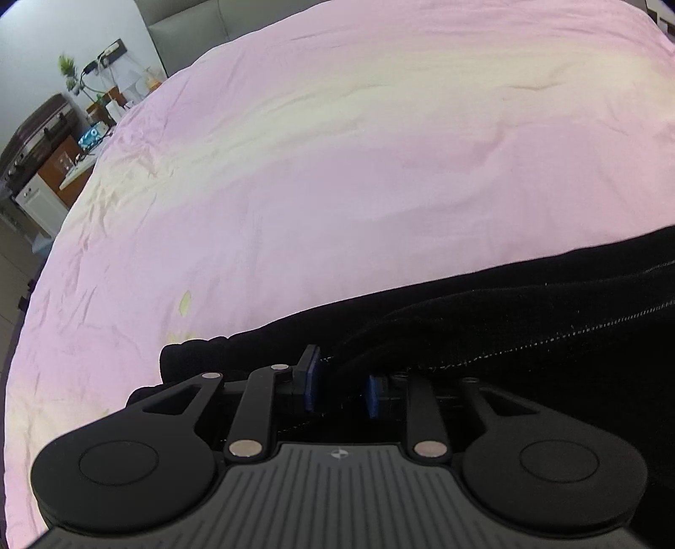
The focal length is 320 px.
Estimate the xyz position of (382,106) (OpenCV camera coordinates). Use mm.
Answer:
(51, -222, 358)

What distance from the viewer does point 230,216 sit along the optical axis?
0.314m

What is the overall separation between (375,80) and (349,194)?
243 mm

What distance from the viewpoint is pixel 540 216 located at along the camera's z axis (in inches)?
8.79

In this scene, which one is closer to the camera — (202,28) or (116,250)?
(116,250)

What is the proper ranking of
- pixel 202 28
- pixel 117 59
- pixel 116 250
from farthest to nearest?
1. pixel 117 59
2. pixel 202 28
3. pixel 116 250

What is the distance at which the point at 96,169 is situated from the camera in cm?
52.4

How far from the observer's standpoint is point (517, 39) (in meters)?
0.374

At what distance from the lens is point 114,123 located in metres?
1.095

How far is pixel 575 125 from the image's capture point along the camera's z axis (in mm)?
266

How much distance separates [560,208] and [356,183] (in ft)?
0.637

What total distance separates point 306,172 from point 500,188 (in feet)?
0.646

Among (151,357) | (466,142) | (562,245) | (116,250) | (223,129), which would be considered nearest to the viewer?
(562,245)

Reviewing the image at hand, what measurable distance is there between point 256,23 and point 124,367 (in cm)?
105.2

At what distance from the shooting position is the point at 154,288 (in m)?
0.288

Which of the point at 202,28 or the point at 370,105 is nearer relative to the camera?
the point at 370,105

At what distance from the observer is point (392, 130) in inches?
12.85

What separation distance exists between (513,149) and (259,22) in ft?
3.139

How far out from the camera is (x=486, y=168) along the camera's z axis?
0.871 ft

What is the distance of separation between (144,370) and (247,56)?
61.6cm

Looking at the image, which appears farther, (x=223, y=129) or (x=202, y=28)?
(x=202, y=28)

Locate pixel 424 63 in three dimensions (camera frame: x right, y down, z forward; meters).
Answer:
(0.127, -0.333, 0.389)

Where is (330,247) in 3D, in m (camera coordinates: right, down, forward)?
(-0.010, -0.026, 0.256)
